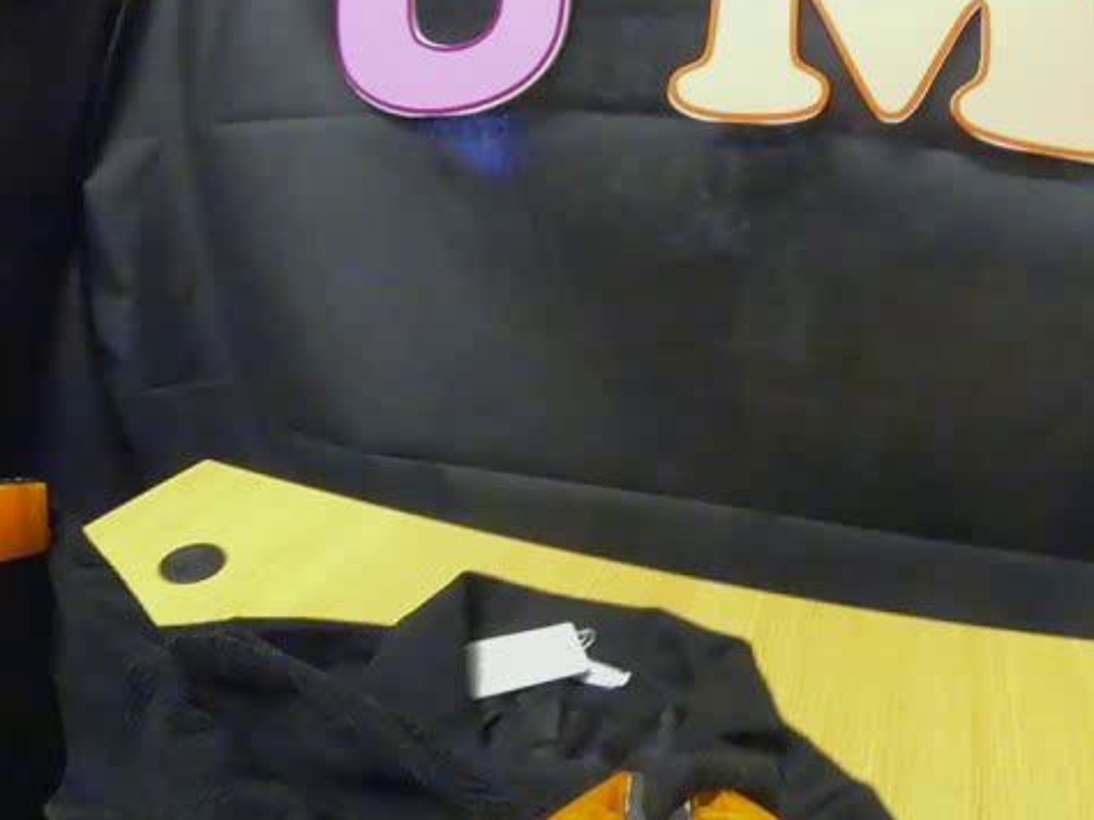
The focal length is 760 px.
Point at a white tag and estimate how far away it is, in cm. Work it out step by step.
Pixel: (538, 657)
Opposite edges: (468, 672), (582, 645)
Size in the image = √((582 − 468)² + (672 − 645)²) = 117 px
Real size ≈ 6.2 cm
Depth = focal length × real size / size in the image = 760 × 6.2 / 117 = 40.3 cm
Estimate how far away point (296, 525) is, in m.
0.52
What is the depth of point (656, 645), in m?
0.39
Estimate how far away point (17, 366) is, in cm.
68.8
